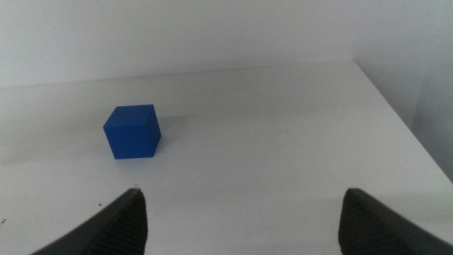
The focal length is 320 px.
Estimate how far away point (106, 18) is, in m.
0.602
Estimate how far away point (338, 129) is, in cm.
43.2
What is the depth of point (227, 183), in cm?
36.0
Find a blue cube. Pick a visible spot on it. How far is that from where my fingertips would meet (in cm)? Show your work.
Where the fingertips would meet: pixel (244, 212), depth ≈ 11.9 cm
Blue cube: pixel (131, 126), depth ≈ 38.9 cm
Ahead = object depth - fingertip depth = 38.9 - 11.9 = 27.0 cm
Right of the fingertips ≈ -12.2 cm
Down from the fingertips ≈ -3.2 cm
Total distance = √(ahead² + right² + down²) = √(27.0² + (-12.2)² + (-3.2)²) = 29.8 cm
